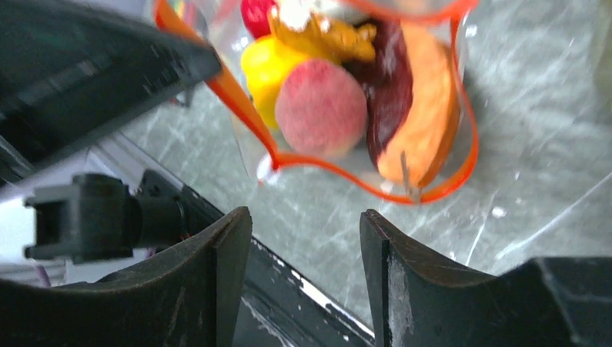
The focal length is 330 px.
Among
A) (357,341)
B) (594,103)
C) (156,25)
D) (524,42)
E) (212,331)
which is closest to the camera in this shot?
(212,331)

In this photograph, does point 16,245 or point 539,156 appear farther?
point 16,245

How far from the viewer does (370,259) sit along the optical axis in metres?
0.121

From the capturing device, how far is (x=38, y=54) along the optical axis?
0.396 feet

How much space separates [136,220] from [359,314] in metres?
0.254

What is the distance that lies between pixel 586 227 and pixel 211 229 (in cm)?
23.1

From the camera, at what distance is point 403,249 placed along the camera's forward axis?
9.2 cm

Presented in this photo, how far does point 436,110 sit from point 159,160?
39.6cm

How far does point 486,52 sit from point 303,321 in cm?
28.1

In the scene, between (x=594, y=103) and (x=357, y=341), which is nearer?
(x=594, y=103)

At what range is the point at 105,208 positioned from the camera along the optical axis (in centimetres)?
32.8

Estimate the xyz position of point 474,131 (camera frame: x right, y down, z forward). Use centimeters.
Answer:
(12.8, -3.2, 24.9)

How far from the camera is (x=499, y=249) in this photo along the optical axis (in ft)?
0.762

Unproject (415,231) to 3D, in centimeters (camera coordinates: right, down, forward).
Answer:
(8.9, 4.7, 26.8)

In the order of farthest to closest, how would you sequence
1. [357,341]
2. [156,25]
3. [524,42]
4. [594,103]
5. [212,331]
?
[357,341] > [524,42] > [594,103] > [156,25] > [212,331]

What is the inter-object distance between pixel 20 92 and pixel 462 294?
153 millimetres

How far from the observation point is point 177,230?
16.06 inches

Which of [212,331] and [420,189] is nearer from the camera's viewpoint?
[212,331]

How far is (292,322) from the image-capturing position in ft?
1.070

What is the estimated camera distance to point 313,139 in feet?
0.801

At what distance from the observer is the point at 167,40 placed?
0.436 ft

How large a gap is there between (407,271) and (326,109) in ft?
0.577

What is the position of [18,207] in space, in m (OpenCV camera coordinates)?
(-0.260, 0.030, 0.309)
